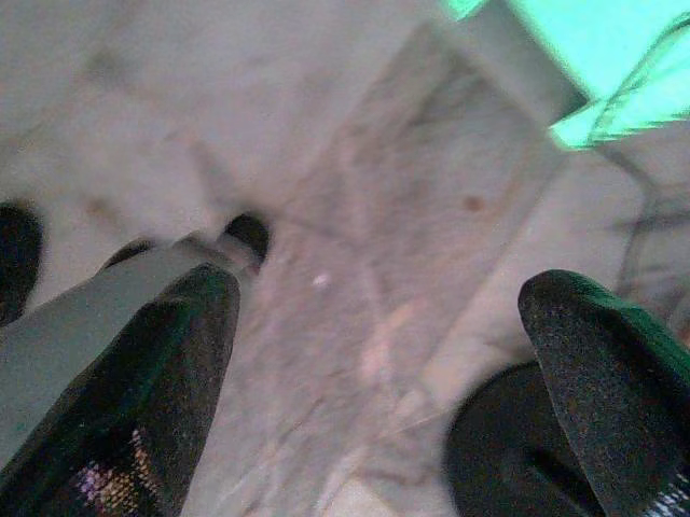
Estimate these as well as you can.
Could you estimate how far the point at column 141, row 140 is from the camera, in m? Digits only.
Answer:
0.589
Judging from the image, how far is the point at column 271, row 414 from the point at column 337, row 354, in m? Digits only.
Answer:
0.128
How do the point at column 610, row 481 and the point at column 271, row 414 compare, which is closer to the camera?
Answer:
point at column 610, row 481
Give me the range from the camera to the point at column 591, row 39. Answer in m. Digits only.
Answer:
0.522
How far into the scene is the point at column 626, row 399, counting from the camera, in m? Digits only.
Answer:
0.066
